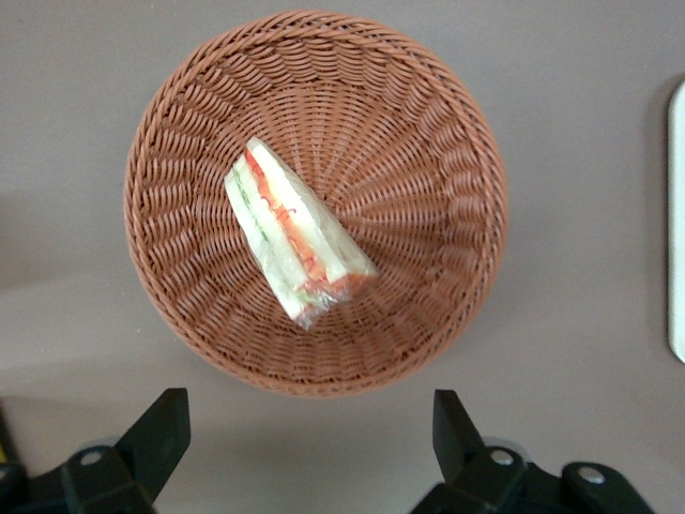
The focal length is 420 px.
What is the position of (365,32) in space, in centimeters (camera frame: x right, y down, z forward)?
(1.4, -15.6, 28.0)

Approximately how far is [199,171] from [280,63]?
113 millimetres

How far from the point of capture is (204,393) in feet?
1.36

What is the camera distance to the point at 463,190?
0.33 m

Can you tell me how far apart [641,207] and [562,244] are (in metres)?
0.07

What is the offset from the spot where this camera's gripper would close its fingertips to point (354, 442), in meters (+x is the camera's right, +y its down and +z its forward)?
(0.022, 0.131, 0.258)

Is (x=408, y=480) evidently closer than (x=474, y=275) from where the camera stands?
No

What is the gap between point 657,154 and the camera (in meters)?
0.34

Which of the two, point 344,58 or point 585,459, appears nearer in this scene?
point 344,58

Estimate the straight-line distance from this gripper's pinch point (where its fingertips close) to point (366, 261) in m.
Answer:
0.15

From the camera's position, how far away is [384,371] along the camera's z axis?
13.41 inches

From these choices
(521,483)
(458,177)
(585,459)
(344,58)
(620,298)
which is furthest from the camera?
(585,459)

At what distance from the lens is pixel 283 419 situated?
419mm

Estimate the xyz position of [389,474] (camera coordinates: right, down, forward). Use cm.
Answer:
(4.5, 22.0, 42.9)

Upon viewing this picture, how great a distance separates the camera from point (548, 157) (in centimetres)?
34.9

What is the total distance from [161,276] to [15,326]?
0.634ft

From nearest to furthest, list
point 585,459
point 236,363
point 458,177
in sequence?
point 458,177 < point 236,363 < point 585,459

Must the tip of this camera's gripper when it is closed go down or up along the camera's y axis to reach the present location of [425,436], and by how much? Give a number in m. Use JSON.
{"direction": "down", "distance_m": 0.123}

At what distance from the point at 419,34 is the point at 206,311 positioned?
29.0 centimetres

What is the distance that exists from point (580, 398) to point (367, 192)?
0.29 meters

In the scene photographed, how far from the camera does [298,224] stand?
27.1cm

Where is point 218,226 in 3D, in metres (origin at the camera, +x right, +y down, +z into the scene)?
(-0.110, -0.031, 0.359)

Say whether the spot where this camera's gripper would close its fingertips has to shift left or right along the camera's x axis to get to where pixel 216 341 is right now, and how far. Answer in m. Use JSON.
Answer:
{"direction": "left", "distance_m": 0.097}

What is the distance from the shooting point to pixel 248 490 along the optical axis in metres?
0.44

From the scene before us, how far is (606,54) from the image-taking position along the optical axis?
0.33 m

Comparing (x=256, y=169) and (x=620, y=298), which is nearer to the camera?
(x=256, y=169)

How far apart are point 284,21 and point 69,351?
1.205ft
